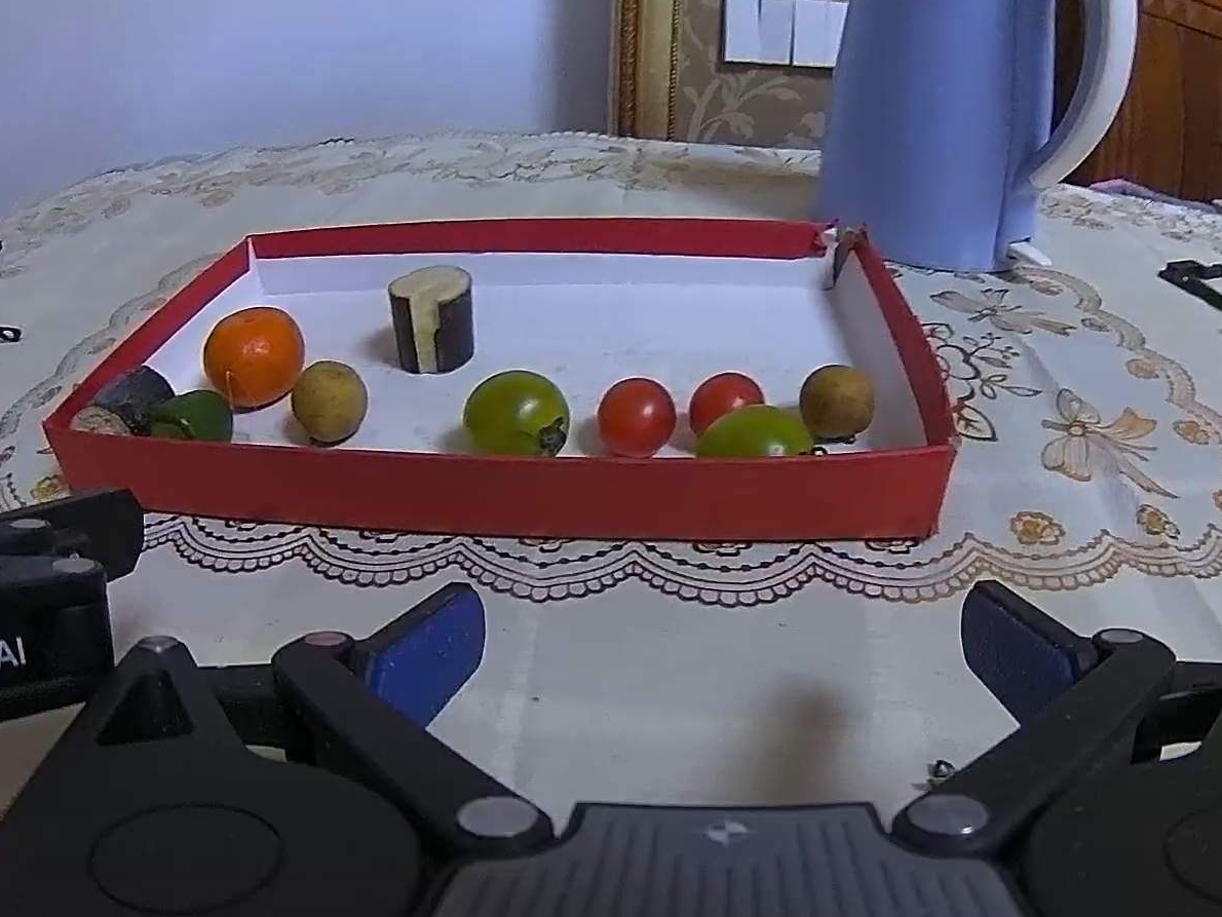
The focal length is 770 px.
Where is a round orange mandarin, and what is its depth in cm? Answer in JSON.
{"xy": [254, 355], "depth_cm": 25.5}
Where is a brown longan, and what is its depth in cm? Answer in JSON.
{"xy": [329, 402], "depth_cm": 24.1}
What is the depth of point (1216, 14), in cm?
92.4
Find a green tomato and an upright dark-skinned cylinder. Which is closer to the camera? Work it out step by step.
Green tomato: pixel (516, 414), depth ≈ 23.1 cm
Upright dark-skinned cylinder: pixel (431, 319), depth ≈ 28.3 cm
Depths: 23.1 < 28.3
Answer: green tomato
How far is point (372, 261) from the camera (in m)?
0.35
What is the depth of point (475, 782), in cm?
6.1
